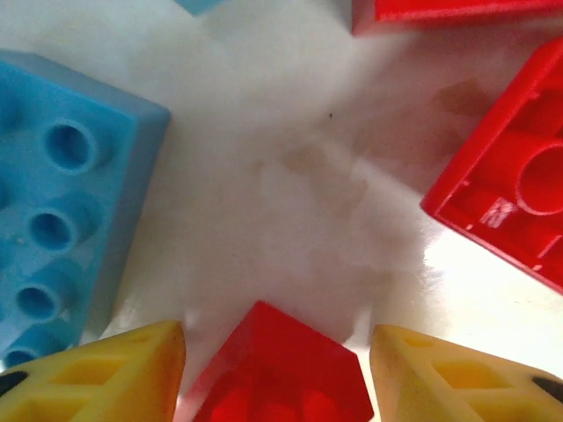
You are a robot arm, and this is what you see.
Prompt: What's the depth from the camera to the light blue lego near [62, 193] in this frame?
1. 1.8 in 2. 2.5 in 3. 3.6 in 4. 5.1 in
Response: 2

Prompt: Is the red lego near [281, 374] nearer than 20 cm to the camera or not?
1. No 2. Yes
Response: 2

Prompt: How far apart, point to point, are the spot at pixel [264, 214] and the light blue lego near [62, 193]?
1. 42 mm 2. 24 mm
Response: 1

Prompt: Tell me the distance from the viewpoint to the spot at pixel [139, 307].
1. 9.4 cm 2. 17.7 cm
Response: 1

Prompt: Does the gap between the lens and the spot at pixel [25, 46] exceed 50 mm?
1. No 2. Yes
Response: 2

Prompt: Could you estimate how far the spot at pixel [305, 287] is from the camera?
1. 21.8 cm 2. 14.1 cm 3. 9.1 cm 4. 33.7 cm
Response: 3

